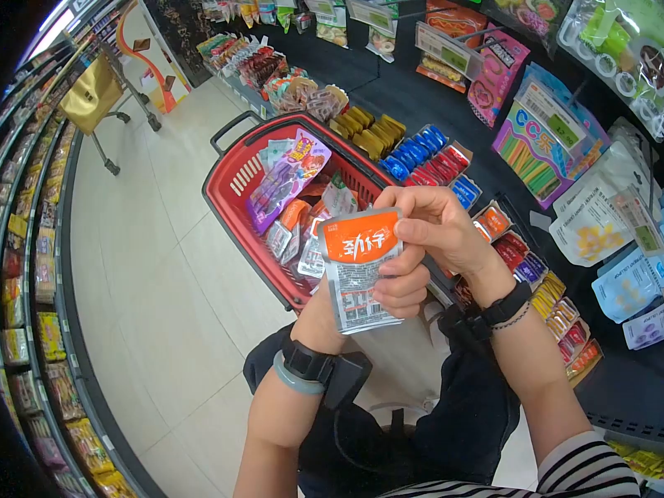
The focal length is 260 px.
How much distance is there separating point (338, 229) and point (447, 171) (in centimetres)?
47.6

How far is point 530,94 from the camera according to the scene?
17.3 centimetres

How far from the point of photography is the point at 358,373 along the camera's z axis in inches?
9.18

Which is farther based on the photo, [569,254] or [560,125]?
[569,254]

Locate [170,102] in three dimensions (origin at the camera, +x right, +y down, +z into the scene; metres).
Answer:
(-1.029, -0.882, 1.147)

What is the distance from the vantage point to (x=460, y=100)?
67.9 cm

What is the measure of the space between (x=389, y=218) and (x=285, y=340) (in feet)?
0.61

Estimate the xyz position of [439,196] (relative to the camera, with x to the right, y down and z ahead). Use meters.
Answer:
(0.097, -0.049, 0.215)

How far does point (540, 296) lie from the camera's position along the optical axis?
0.43 m

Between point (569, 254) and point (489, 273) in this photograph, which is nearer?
point (489, 273)

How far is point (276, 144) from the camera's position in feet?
2.09

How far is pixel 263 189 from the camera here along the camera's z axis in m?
0.63

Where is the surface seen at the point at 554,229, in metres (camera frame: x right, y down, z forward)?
(0.382, -0.034, 0.316)

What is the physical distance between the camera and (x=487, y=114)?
41.4cm

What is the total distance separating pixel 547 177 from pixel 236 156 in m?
0.70

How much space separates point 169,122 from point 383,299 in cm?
161.4

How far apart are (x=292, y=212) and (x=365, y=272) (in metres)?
0.37

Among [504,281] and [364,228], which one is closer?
[364,228]

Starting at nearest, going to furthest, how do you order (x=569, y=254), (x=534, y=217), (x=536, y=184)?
(x=569, y=254) < (x=536, y=184) < (x=534, y=217)

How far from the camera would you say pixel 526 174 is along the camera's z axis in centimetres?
37.5

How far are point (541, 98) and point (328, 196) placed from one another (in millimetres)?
452

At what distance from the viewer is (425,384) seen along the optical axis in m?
0.70

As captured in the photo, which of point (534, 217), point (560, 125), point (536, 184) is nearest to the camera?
point (560, 125)
